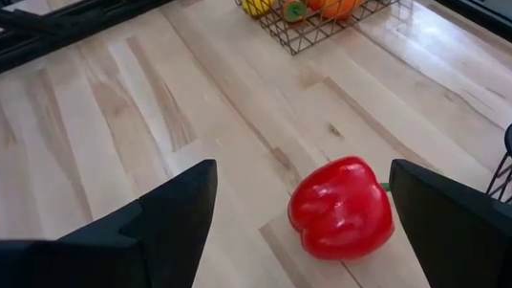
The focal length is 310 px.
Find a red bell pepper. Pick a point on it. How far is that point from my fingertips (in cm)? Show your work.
Where the fingertips would meet: pixel (311, 176), depth ~ 10.9 cm
Red bell pepper: pixel (339, 210), depth ~ 22.9 cm
Ahead = object depth - fingertip depth = 22.9 - 10.9 = 12.0 cm
Right of the fingertips ~ 3.2 cm
Down from the fingertips ~ 4.6 cm
Straight-line distance = sqrt(ahead**2 + right**2 + down**2) = sqrt(12.0**2 + 3.2**2 + 4.6**2) = 13.2 cm
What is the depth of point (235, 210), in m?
0.30
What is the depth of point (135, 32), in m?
0.48
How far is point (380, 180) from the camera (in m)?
0.31
